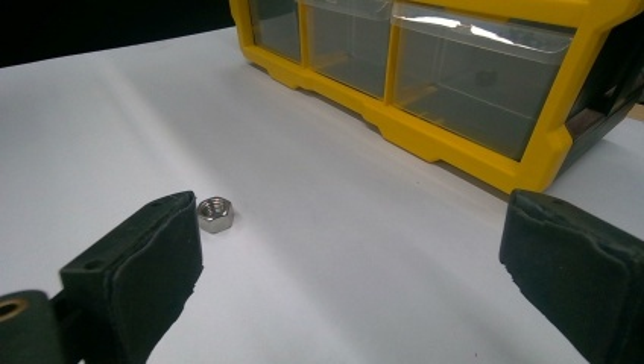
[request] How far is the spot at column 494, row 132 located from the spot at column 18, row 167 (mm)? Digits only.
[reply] 373
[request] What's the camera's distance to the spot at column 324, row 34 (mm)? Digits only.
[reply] 319
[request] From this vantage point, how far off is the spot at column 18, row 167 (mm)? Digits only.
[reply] 274
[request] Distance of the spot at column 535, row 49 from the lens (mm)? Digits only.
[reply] 172
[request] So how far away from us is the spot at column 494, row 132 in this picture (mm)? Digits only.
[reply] 222
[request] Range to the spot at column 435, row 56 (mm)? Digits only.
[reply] 233
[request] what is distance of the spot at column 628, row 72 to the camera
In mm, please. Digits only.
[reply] 209
